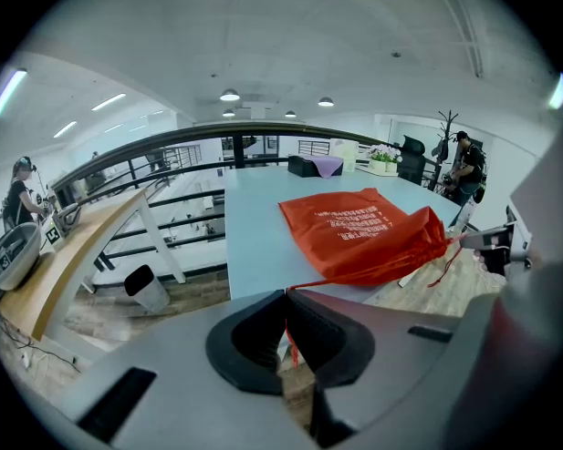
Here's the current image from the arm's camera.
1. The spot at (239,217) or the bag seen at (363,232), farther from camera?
the spot at (239,217)
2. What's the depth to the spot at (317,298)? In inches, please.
3.4 in
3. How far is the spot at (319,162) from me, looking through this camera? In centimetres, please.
55.0 cm
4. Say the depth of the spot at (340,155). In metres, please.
0.701 m
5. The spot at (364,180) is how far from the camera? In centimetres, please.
59.0 cm
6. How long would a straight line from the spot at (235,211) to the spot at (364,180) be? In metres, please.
0.610 m
